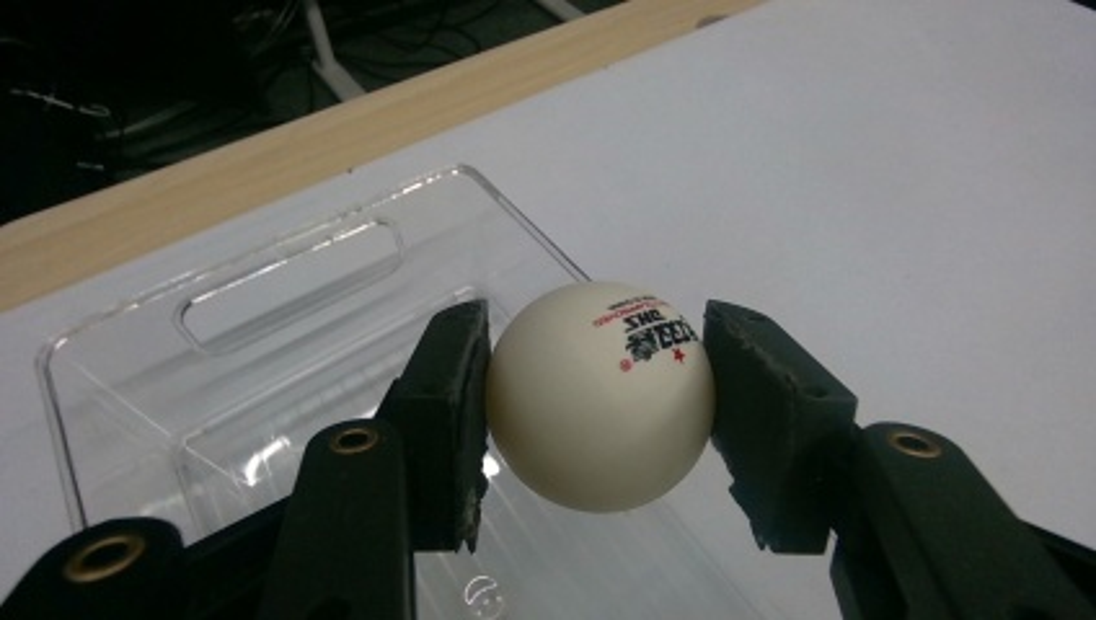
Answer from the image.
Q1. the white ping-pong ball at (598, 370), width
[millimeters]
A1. 33 millimeters

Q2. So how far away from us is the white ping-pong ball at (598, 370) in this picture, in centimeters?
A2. Roughly 7.2 centimeters.

